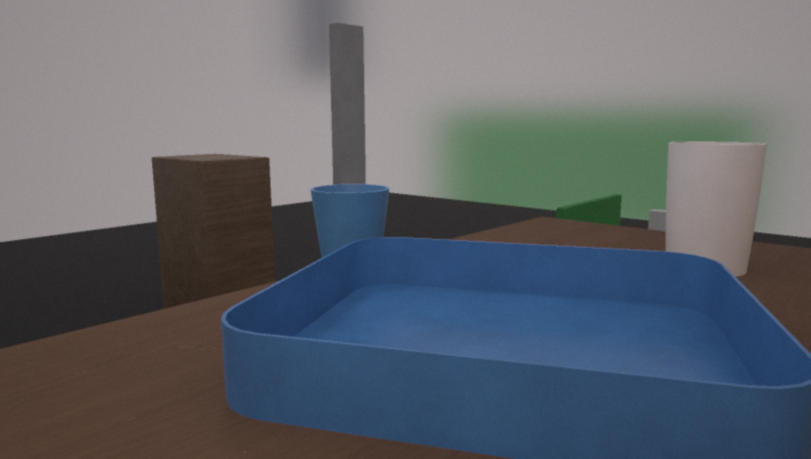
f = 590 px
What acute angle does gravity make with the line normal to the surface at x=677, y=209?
~87 degrees.
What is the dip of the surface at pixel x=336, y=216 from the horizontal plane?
~82 degrees.
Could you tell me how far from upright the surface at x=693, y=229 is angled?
~3 degrees.
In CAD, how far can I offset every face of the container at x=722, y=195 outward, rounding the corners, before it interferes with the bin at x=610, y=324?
~12.8 cm.
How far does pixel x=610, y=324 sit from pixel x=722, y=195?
~23.3 cm.
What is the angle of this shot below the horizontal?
~11 degrees.
